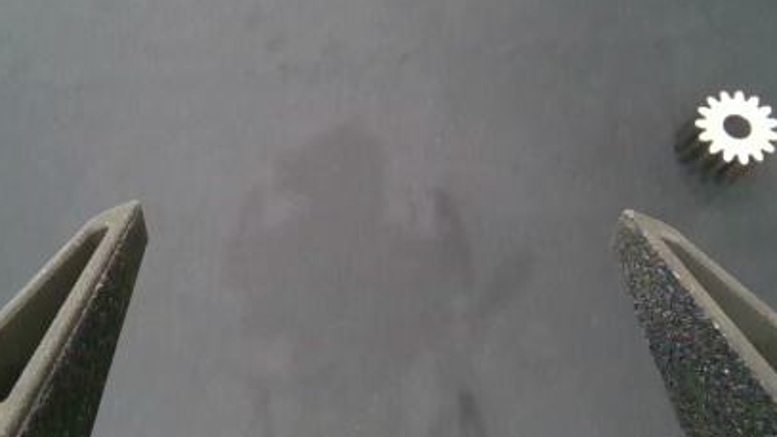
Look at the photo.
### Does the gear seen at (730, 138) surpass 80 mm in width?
no

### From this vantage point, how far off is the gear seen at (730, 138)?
324 mm

